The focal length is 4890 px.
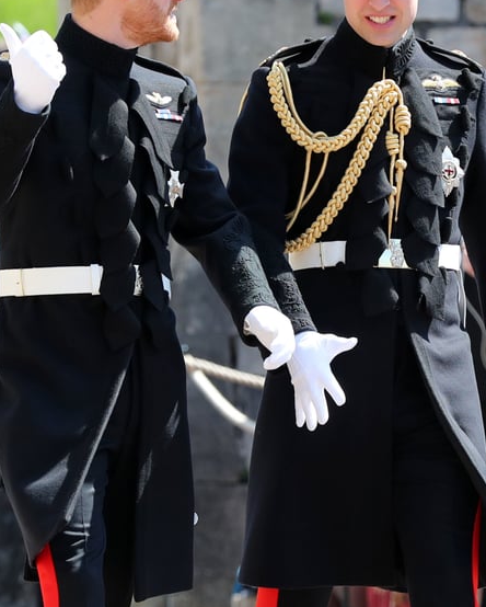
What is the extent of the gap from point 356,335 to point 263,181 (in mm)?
410

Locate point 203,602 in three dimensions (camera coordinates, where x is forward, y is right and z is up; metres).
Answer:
(20.61, -0.17, -1.26)

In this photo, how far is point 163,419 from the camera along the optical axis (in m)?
10.2

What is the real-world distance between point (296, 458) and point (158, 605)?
975 cm

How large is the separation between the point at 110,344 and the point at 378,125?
3.18 feet

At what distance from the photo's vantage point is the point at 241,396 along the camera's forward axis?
20559 mm

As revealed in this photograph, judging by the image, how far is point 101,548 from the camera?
395 inches

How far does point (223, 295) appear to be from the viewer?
1013cm

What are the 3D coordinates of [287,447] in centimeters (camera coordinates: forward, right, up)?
(1071, 10, -32)

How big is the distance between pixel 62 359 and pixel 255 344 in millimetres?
437

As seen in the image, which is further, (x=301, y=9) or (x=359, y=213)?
(x=301, y=9)

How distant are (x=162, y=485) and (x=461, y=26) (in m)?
11.1

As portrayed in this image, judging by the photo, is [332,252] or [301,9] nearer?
[332,252]

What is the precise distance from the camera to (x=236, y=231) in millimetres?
10270

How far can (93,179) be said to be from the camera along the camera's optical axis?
32.7 ft

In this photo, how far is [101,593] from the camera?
9.96 m

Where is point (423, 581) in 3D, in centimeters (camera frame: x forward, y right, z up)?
(1037, 38, -59)

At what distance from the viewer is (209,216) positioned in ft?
33.9

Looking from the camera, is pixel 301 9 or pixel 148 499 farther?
pixel 301 9

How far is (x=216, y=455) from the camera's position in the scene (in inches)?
808

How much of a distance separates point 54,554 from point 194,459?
418 inches
